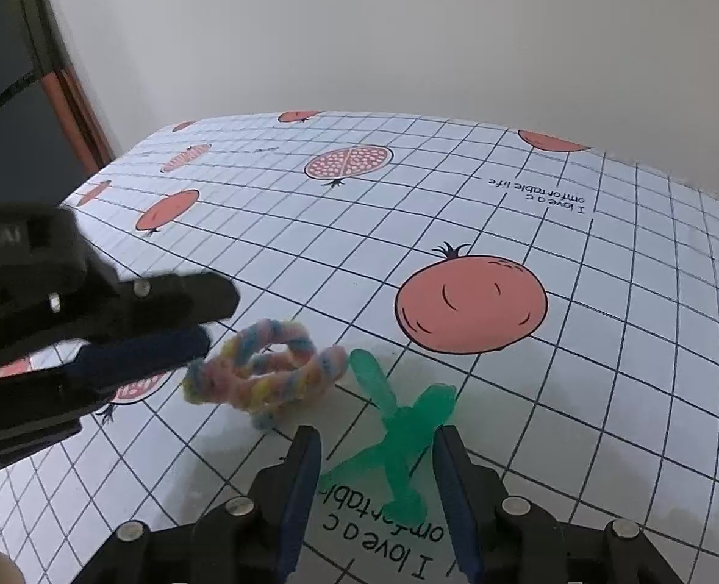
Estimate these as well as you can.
How far is pixel x=680, y=215 from where the picture was taken? Roughly is fine.
=> 0.19m
In this image, is pixel x=625, y=228 over 0.36m away from the camera?
=> No
depth from camera for pixel x=502, y=197
Roughly is fine.
=> 0.22m
